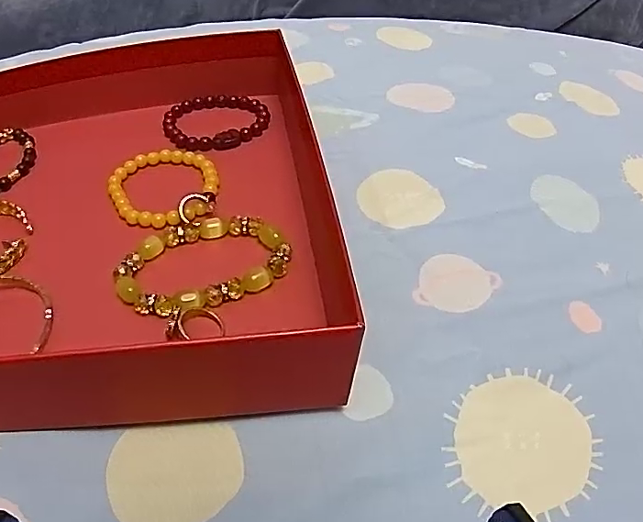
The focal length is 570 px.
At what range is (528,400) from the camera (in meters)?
0.222

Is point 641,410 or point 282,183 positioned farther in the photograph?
point 282,183

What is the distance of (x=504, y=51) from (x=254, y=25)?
217 millimetres

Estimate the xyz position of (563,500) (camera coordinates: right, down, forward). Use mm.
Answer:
(96, 87, 191)

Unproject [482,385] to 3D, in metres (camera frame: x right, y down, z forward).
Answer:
(0.067, 0.050, 0.226)

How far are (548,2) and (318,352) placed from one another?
96.7 centimetres

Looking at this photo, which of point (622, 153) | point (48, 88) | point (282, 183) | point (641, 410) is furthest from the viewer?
point (622, 153)

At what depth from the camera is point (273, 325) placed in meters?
0.238

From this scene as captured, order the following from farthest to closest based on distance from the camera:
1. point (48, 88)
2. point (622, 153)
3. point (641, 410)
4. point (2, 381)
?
1. point (622, 153)
2. point (48, 88)
3. point (641, 410)
4. point (2, 381)

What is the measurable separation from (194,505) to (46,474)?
6.0 cm

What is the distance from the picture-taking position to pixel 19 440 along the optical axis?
0.194 m

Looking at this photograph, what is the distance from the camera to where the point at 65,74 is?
1.091 feet

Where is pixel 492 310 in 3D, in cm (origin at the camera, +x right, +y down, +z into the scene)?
(7.9, 2.1, 25.4)

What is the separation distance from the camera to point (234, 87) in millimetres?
363

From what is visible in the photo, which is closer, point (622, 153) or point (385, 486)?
point (385, 486)

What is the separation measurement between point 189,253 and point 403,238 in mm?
105

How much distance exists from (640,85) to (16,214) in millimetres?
513

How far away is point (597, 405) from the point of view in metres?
0.221

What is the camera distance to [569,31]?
0.922 meters

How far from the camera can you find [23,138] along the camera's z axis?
1.096 feet

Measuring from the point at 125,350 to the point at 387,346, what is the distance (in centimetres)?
11.3

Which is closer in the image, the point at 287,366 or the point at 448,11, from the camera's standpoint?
the point at 287,366

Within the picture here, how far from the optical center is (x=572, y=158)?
349 millimetres
